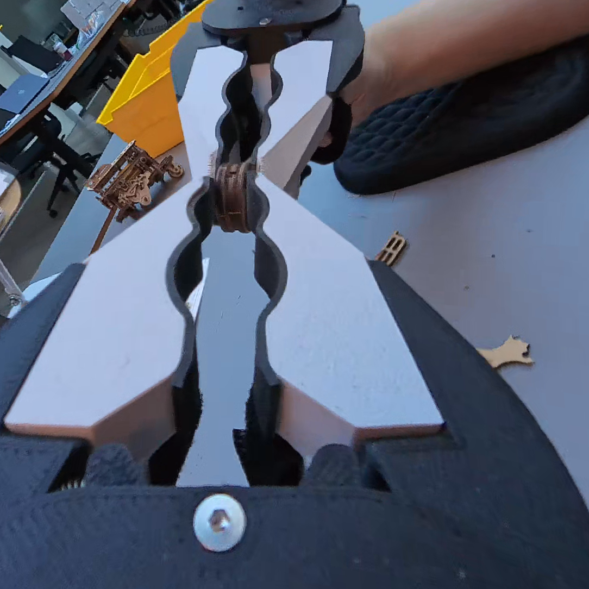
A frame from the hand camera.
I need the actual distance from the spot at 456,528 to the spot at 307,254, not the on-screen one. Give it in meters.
0.055
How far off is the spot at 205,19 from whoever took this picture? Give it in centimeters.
20.0
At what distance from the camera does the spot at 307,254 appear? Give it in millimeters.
99
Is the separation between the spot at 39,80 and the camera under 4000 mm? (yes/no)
Yes
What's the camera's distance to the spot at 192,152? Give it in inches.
6.3
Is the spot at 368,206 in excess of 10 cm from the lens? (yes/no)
Yes
